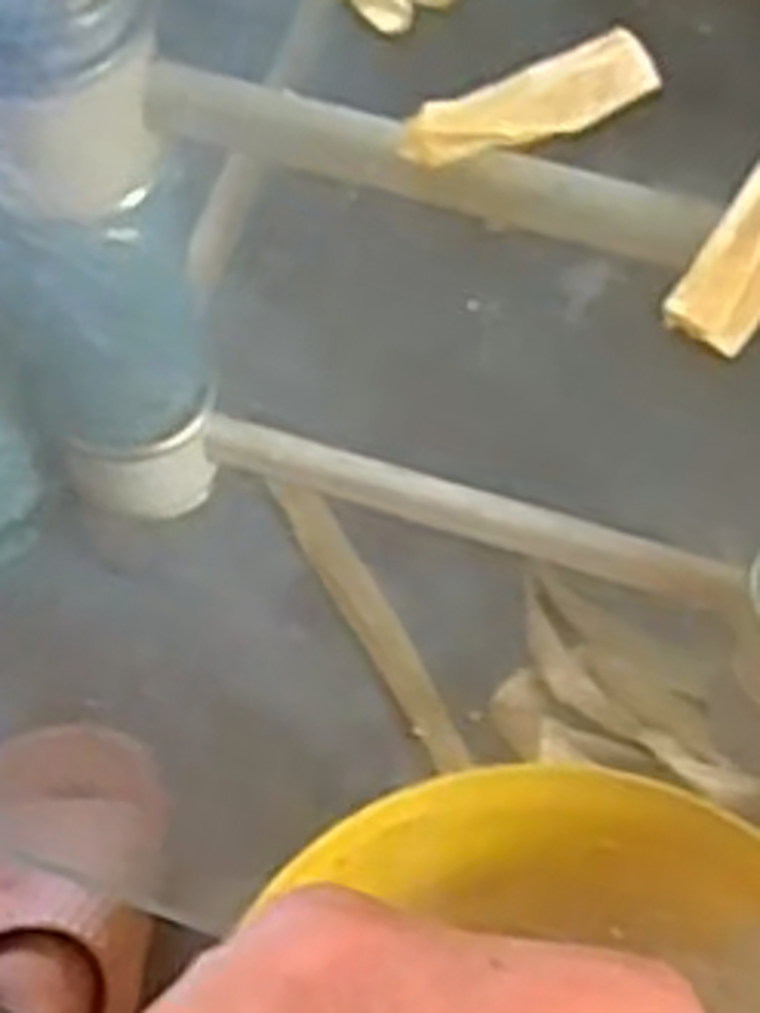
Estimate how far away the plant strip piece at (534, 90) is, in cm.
47.0
